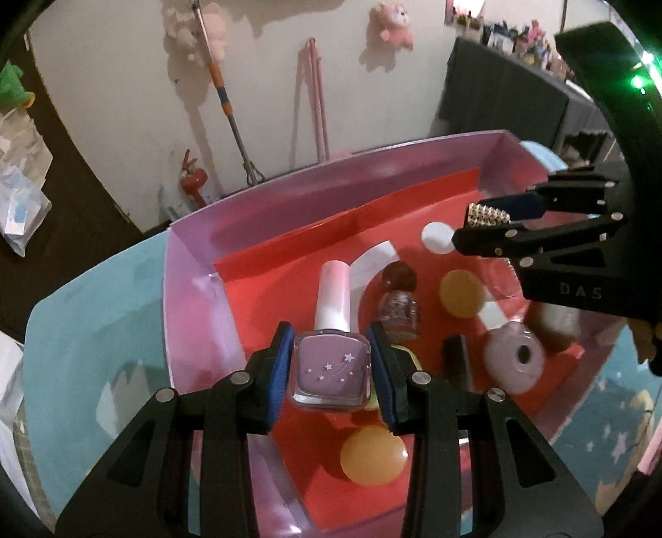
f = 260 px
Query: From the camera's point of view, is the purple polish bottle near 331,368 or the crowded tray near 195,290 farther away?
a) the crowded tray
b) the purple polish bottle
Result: a
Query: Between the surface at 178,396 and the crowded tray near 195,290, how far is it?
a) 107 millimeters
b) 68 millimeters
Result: a
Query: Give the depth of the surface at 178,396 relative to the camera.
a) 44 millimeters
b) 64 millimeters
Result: b
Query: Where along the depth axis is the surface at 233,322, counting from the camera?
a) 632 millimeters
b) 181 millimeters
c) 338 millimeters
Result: b
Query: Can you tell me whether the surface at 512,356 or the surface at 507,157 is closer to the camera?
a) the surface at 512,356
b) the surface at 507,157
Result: a
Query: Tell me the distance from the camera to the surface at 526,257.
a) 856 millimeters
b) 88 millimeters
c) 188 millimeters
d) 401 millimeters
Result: b
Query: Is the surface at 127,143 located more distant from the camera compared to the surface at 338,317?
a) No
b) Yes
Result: b
